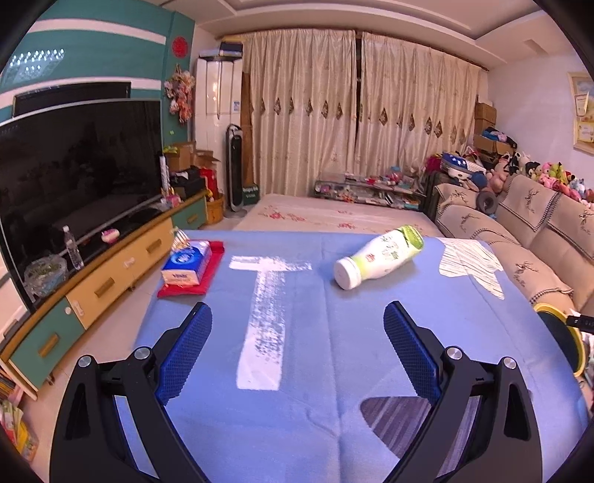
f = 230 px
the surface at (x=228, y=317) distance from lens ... 0.23 m
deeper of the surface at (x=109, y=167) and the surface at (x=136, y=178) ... the surface at (x=136, y=178)
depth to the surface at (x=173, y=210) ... 1.51 m
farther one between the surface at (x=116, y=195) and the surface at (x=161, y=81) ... the surface at (x=161, y=81)
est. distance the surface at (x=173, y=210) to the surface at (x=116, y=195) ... 0.47 m
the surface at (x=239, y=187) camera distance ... 2.32 m
